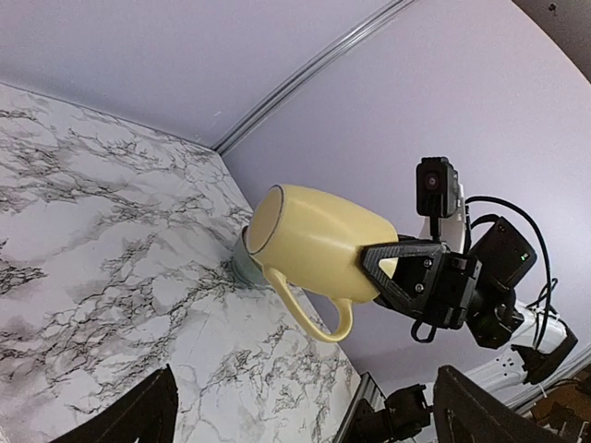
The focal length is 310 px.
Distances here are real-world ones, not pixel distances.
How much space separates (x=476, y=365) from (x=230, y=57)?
2.948 ft

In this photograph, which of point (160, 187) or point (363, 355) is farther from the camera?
point (363, 355)

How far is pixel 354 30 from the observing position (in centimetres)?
70.4

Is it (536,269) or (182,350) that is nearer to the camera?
(182,350)

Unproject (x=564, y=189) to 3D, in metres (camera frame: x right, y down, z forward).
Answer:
(0.619, -0.089, 0.548)

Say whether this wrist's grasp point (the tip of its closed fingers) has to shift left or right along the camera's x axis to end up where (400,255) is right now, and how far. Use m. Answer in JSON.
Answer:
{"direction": "right", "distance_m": 0.073}

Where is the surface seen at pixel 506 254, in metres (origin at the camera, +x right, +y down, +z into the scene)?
(0.207, 0.027, 0.268)

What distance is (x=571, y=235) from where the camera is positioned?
542 millimetres

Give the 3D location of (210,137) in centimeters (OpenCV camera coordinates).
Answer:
(-24.8, -24.2, 79.7)

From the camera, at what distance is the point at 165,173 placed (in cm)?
55.0

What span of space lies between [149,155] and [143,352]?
383 mm

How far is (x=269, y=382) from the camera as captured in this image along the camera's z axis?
42.7 cm

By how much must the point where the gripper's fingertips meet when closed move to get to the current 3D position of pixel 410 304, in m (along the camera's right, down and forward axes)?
(0.085, 0.007, 0.138)

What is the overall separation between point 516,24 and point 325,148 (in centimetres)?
64.4

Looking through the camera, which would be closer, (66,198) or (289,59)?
(66,198)

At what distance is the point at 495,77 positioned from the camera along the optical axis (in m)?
0.603

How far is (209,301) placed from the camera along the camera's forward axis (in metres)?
0.440

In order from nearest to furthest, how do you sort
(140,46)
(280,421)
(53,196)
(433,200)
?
(433,200) → (53,196) → (280,421) → (140,46)

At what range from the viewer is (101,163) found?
0.406 meters

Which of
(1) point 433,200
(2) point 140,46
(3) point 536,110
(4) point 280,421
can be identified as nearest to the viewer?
(1) point 433,200

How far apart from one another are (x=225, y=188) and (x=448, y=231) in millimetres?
567

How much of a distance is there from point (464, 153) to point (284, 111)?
0.475m

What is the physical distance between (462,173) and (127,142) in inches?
27.70

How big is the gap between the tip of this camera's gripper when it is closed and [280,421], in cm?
37.0

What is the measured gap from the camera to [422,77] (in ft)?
2.203

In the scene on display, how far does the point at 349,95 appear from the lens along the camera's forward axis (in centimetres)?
73.9

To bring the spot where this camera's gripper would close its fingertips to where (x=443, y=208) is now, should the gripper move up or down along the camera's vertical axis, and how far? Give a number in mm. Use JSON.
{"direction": "up", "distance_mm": 70}
